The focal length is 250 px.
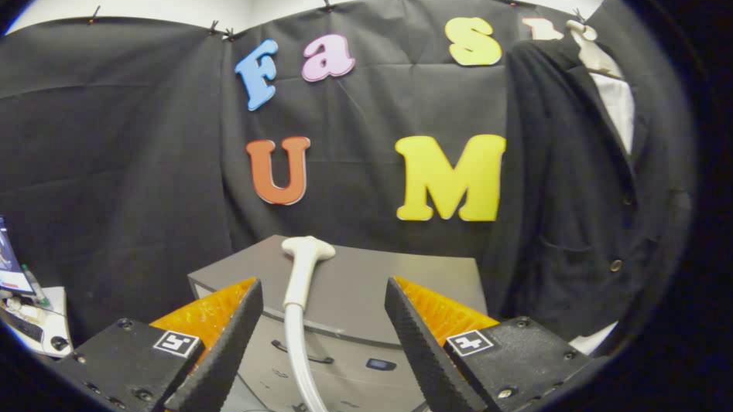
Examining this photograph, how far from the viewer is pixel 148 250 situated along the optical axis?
647mm

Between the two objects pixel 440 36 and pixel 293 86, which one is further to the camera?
pixel 293 86

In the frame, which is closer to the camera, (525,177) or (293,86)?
(525,177)

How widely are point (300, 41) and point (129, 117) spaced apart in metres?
0.757

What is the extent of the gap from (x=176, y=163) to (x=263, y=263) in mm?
650

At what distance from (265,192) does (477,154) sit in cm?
80.4

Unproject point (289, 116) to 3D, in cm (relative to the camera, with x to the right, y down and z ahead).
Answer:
(-28.6, -38.9, 85.3)

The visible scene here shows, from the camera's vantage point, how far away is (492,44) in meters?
0.605

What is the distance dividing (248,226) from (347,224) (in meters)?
0.449

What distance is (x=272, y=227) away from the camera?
0.991 metres

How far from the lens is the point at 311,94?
2.669ft

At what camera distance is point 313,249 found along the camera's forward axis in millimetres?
476

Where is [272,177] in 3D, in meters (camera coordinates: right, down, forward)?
(-0.371, -0.128, 0.938)

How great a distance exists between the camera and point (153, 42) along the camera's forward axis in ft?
1.506

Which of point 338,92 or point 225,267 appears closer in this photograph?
point 225,267

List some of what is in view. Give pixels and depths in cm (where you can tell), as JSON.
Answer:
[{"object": "dark jacket", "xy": [570, 195]}, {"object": "steamer wand", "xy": [299, 281], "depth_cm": 36.4}]

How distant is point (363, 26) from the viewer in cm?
69.6

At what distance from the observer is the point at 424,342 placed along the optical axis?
88mm
